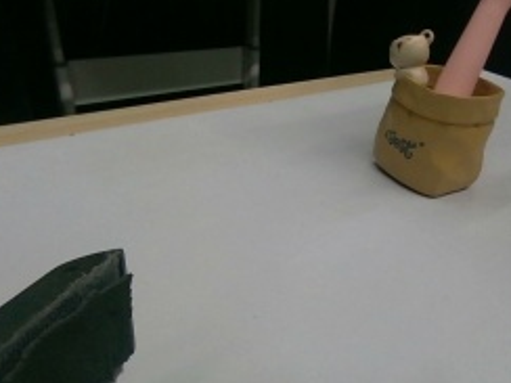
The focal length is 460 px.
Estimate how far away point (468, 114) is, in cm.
30.2
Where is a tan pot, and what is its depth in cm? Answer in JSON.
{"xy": [434, 130], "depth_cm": 31.2}
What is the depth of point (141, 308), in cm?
22.0
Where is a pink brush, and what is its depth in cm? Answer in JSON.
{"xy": [463, 65], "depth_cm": 31.3}
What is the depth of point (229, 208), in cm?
30.1
